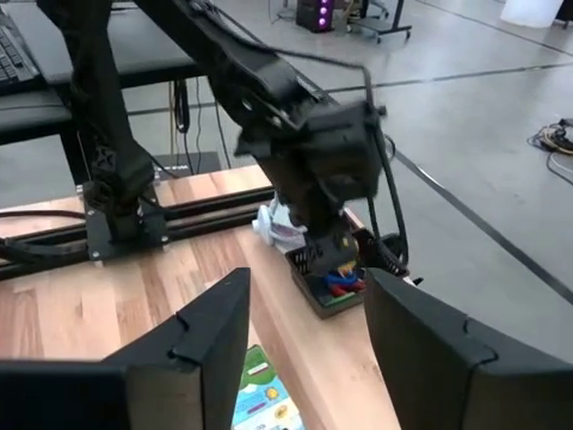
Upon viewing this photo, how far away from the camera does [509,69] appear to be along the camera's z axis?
428.1 centimetres

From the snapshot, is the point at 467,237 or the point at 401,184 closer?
the point at 467,237

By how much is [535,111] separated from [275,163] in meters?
3.851

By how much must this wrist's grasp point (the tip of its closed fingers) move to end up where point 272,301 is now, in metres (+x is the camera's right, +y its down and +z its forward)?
(-0.027, 0.111, 0.474)

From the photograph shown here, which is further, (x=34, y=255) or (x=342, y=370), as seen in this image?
(x=34, y=255)

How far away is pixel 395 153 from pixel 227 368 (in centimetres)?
277.2

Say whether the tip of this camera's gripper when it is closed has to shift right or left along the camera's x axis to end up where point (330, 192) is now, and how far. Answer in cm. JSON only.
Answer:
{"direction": "right", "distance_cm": 4.0}

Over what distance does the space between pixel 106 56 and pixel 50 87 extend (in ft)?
1.940

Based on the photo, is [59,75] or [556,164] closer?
[59,75]

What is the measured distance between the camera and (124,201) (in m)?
0.560

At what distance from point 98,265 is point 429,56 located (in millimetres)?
4620

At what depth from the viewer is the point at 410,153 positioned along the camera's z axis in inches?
107.08

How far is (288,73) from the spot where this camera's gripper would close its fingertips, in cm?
32.5

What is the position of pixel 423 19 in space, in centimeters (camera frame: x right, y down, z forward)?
(187.8, -269.1, 542.3)

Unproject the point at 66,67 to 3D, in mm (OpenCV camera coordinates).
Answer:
(-510, -341, 875)

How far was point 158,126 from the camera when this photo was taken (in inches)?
106.18

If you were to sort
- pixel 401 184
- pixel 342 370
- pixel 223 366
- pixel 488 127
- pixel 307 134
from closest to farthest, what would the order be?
pixel 223 366
pixel 307 134
pixel 342 370
pixel 401 184
pixel 488 127

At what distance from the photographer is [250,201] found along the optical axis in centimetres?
74.0

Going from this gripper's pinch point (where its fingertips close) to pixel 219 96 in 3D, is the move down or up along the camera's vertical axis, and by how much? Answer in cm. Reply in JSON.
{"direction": "up", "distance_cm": 13.7}

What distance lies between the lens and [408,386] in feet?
0.260

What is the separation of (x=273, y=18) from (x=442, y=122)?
2965 millimetres

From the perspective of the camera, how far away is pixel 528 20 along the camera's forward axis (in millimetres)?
5318

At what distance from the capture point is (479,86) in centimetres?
380.8

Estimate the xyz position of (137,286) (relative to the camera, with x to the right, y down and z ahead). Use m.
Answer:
(-0.226, 0.108, 0.581)

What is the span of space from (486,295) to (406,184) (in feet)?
2.822

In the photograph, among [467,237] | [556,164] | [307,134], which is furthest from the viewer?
[556,164]

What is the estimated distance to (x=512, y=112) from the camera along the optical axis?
3.402 m
